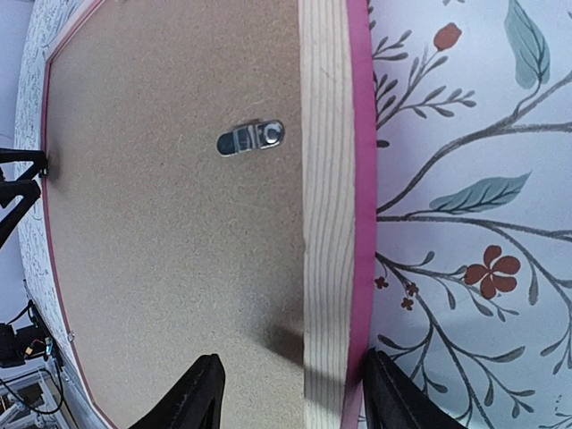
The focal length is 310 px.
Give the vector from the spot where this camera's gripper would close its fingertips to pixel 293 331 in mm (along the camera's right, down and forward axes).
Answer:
(1, -11, 9)

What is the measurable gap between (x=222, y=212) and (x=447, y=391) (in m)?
0.104

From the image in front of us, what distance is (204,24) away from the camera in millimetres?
109

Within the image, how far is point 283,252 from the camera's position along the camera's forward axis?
0.100 meters

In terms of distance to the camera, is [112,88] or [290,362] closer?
[290,362]

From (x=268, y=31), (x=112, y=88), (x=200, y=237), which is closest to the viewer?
(x=268, y=31)

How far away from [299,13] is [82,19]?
0.250m

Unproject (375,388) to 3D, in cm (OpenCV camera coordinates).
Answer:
(2.8, 5.5, 8.2)

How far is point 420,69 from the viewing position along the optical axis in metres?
0.075

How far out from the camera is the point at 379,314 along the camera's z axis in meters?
0.092

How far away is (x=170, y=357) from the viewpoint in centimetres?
15.2

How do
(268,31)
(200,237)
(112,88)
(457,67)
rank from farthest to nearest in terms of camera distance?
(112,88) > (200,237) > (268,31) > (457,67)

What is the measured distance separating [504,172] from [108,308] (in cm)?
24.7

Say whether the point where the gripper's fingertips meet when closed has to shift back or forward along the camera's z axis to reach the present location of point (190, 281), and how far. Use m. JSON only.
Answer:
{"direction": "forward", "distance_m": 0.036}

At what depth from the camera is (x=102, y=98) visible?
16.7 centimetres

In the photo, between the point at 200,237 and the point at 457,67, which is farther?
the point at 200,237

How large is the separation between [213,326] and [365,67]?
4.61 inches

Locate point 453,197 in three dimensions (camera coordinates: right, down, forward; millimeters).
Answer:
(46, -4, 76)

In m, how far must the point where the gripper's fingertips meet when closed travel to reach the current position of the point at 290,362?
0.012

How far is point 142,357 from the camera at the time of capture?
0.175 meters

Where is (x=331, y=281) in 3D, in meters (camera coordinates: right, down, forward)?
(0.012, 0.019, 0.085)

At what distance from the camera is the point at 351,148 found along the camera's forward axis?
0.077 meters

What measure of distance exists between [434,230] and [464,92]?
0.040 metres

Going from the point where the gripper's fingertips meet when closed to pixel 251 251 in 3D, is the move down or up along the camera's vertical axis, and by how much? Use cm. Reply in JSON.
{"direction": "up", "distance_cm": 3.9}

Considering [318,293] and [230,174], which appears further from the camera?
[230,174]

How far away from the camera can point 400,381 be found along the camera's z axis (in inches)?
2.79

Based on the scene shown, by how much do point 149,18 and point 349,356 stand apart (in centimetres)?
18.2
